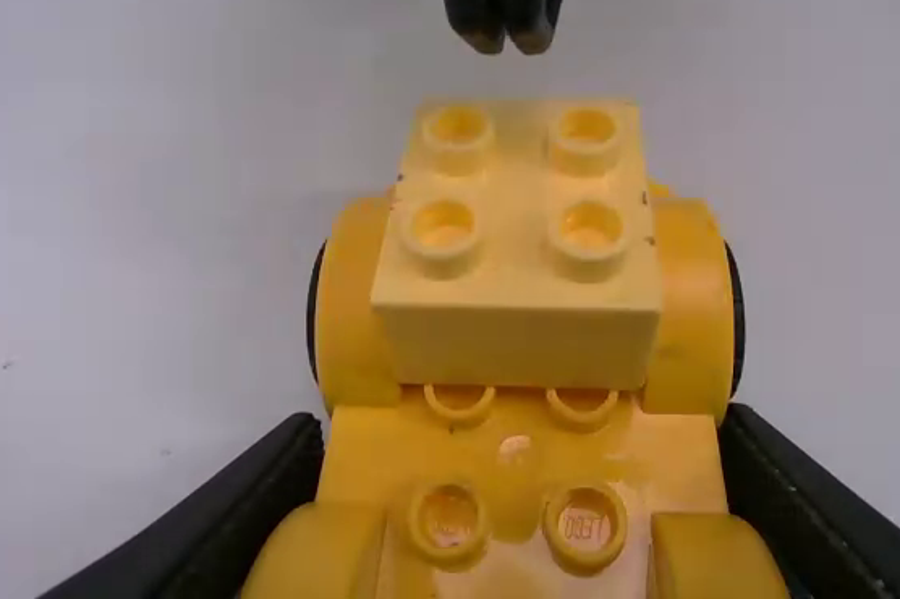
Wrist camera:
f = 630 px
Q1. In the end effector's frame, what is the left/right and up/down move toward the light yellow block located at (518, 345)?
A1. The alignment correction needed for the light yellow block in the tool frame is 0.0 cm to the right and 2.6 cm up.

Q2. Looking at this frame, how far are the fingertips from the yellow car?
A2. Measured at the fingertips, my distance to the yellow car is 1.8 cm.

